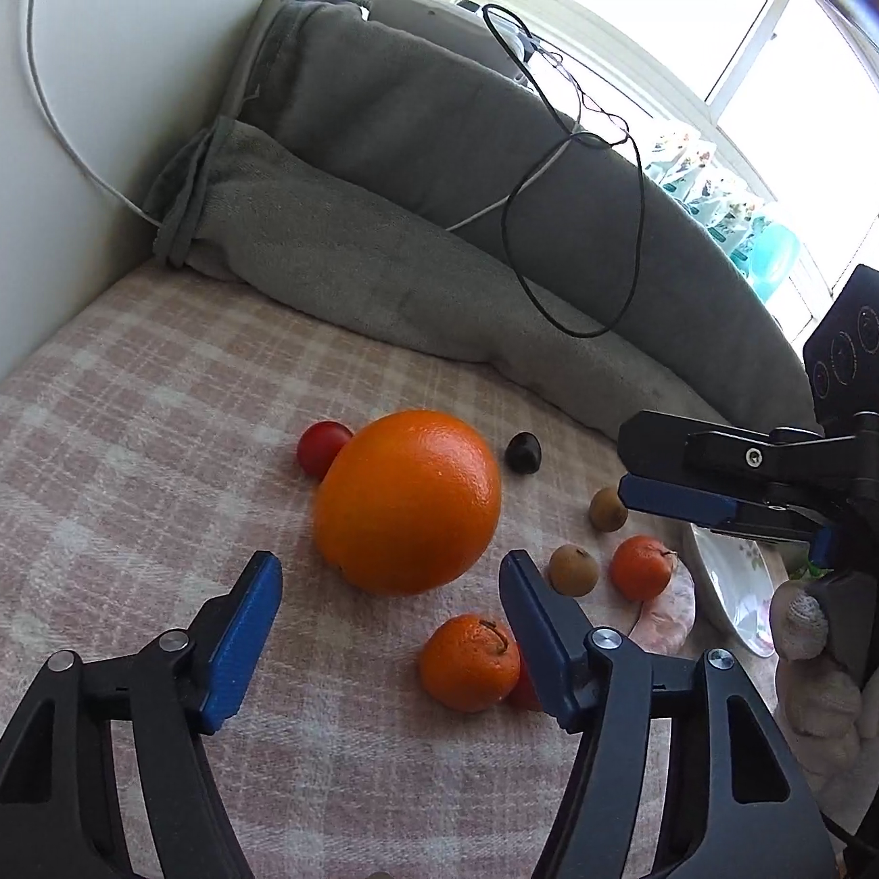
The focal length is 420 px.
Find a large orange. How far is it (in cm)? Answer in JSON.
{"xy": [406, 505], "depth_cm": 11.9}
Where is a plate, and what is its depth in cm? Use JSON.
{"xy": [733, 581], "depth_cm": 28.0}
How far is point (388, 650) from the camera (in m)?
0.139
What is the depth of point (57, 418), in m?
0.132
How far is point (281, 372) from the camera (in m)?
0.208
